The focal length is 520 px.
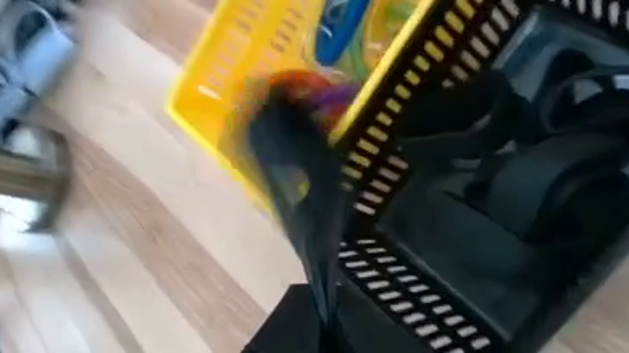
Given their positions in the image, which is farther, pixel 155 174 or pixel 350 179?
pixel 155 174

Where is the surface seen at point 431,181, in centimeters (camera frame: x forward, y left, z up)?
(26.0, -5.6, -0.3)

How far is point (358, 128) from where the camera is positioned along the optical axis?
0.23 metres

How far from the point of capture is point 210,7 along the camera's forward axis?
0.38 meters

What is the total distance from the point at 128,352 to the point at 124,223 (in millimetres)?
97

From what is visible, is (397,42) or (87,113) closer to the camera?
(397,42)

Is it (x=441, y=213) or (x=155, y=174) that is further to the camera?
(x=155, y=174)

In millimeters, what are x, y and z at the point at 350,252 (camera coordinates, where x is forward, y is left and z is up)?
(242, -16, -35)

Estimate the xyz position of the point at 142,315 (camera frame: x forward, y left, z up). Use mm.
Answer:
(362, 123, -100)

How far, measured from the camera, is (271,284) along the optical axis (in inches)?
12.03

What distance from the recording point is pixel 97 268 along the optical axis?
1.316 ft

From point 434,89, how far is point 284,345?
0.628ft

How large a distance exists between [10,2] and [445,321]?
0.48m

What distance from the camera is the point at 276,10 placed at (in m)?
0.31

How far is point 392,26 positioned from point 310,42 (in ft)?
0.18

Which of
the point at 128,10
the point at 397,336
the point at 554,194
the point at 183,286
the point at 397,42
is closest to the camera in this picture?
the point at 397,336

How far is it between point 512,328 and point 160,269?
0.23 m

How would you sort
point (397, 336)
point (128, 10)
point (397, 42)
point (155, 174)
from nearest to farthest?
1. point (397, 336)
2. point (397, 42)
3. point (155, 174)
4. point (128, 10)

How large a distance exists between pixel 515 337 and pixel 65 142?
39.9cm

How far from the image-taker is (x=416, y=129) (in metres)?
0.25

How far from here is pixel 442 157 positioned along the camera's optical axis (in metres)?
0.24

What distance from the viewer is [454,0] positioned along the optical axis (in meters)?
0.22

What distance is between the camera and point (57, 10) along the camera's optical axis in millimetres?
473
